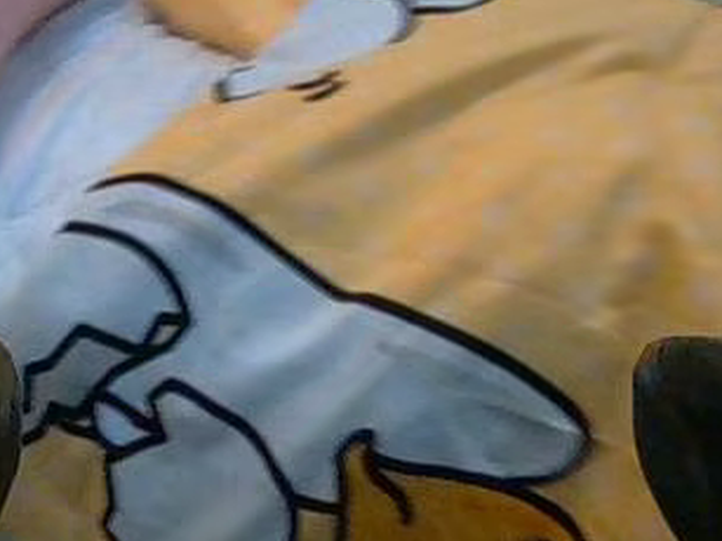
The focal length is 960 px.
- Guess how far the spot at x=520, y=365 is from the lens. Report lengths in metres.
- 0.358 metres or so.
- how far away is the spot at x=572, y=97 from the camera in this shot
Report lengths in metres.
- 0.410 metres, roughly.
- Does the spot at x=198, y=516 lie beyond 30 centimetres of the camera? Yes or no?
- yes
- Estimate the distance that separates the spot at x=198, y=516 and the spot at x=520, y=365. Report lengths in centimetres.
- Best guess: 14.1 centimetres.
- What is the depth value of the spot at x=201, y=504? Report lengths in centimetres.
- Depth: 38.1 centimetres.
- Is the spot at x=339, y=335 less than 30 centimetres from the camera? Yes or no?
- no
